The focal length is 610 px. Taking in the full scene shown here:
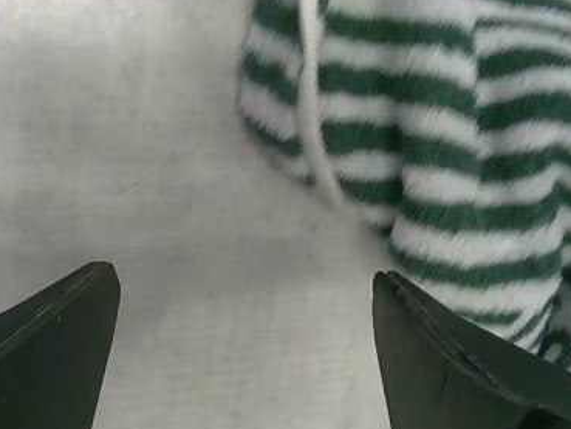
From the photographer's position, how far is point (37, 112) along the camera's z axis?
0.158 metres

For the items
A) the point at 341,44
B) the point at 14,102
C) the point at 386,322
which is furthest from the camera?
the point at 341,44

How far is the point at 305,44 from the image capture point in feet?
0.505

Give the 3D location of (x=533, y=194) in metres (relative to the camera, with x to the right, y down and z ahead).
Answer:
(0.073, -0.006, 0.182)

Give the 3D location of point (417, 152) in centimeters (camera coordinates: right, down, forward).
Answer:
(3.7, -1.8, 17.5)

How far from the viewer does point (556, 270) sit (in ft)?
0.620

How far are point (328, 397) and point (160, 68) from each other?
129 mm

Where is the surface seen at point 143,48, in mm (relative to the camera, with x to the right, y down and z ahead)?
(-39, -45, 165)

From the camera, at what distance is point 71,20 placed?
0.511ft

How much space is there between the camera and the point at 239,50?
0.576ft

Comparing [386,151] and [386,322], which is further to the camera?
[386,151]

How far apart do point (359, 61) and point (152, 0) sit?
6.0cm

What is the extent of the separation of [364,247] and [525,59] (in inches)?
3.05

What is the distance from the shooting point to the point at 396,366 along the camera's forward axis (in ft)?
0.403

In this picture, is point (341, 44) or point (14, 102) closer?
point (14, 102)

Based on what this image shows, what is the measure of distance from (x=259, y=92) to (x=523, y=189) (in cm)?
8.3

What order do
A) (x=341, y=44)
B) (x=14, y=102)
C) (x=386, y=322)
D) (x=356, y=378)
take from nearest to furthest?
(x=386, y=322) → (x=14, y=102) → (x=341, y=44) → (x=356, y=378)

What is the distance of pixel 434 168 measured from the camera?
0.175m

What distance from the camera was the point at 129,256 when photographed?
0.178 m

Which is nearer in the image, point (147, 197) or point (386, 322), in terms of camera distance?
point (386, 322)

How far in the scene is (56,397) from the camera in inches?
4.25

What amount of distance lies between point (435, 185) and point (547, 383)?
0.334 ft

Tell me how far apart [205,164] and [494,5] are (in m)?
0.104
